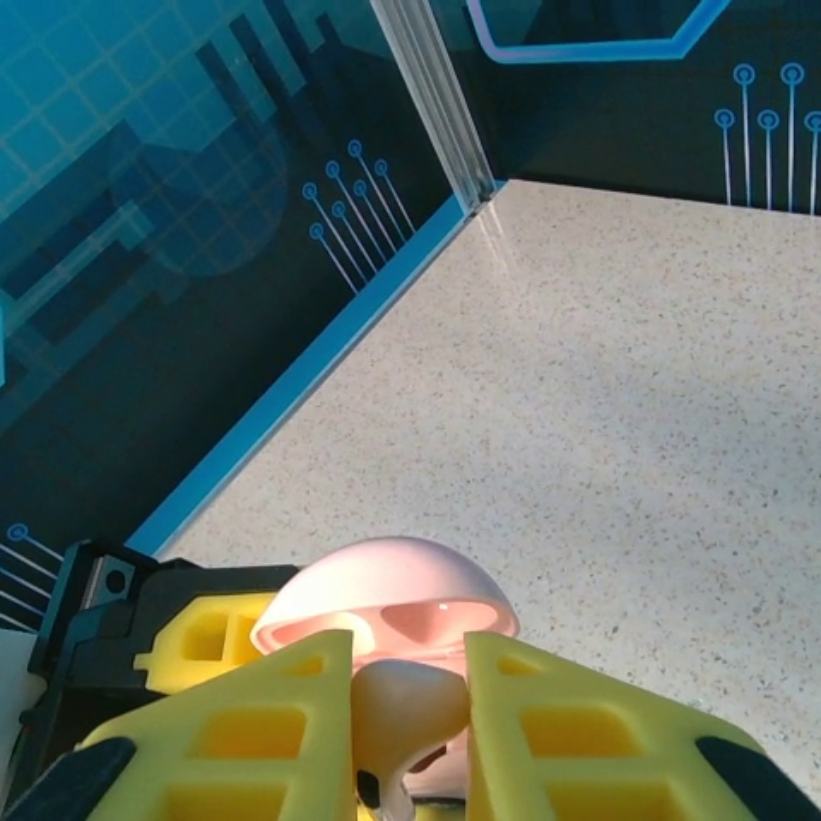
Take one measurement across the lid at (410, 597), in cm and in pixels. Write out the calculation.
True size ≈ 4.1 cm
Edges: (265, 612), (499, 589)
Size in the image = sqrt((499 - 265)^2 + (612 - 589)^2) = 235 px
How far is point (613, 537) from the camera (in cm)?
47.4
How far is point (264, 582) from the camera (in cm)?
14.1
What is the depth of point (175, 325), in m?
0.669
